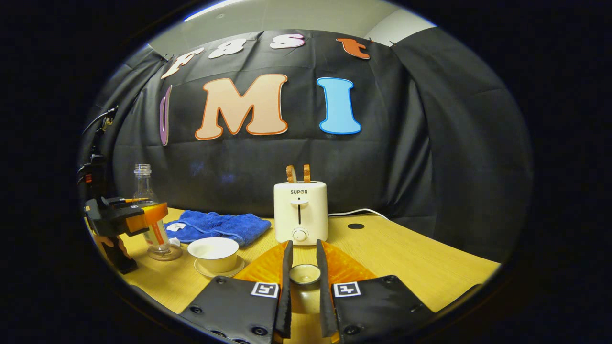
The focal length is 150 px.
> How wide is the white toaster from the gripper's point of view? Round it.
13 cm
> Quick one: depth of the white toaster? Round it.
34 cm
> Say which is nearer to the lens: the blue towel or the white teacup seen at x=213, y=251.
the white teacup
